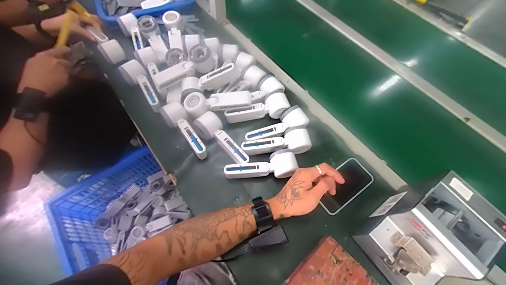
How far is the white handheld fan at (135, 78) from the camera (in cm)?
56.6
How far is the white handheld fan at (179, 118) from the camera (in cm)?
52.6
